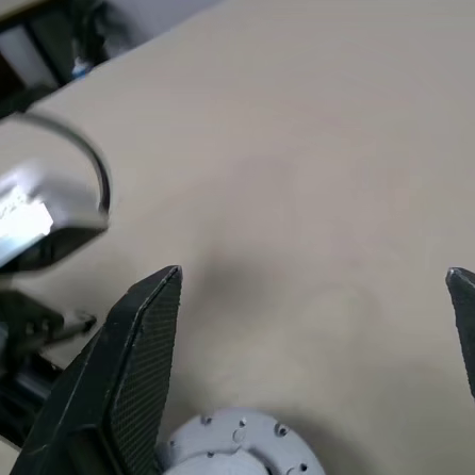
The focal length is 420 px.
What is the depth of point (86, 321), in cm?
20.2
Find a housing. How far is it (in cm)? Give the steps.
Pixel: (235, 448)
Edges: (168, 441), (305, 441)
Size in pixels = 305 − 168 = 137 px
Actual size ≈ 5.5 cm
Distance = focal length × actual size ÷ size in pixels = 420 × 5.5 ÷ 137 = 16.9 cm
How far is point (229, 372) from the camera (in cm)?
20.9
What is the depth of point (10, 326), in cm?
14.9
